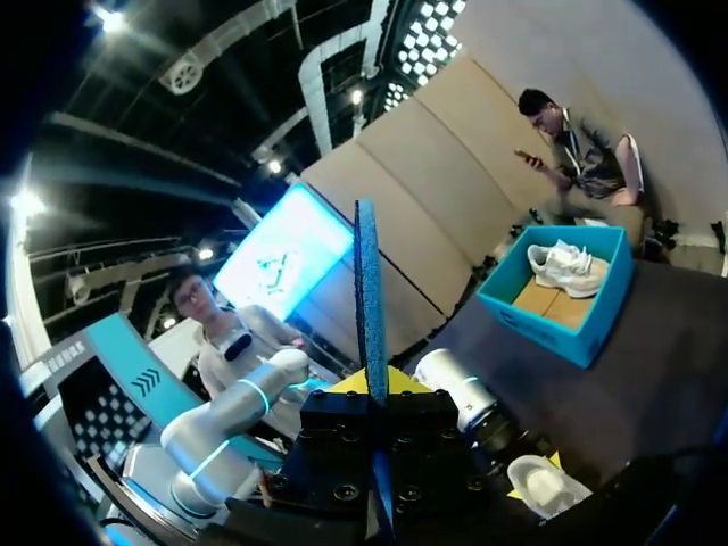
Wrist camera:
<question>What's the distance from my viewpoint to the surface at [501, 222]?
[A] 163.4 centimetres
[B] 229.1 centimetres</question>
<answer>B</answer>
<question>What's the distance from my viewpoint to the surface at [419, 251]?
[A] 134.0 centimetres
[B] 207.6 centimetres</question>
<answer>B</answer>
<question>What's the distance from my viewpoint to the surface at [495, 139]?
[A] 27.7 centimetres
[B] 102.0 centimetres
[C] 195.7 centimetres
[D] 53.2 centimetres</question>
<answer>C</answer>
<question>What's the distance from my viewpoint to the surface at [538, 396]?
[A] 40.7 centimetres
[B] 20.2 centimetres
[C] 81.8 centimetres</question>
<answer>A</answer>
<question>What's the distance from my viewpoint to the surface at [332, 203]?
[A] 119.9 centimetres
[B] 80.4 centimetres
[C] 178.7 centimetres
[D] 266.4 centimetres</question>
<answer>C</answer>
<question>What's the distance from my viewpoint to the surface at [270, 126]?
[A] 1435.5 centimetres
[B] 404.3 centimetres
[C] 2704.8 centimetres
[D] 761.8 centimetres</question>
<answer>B</answer>
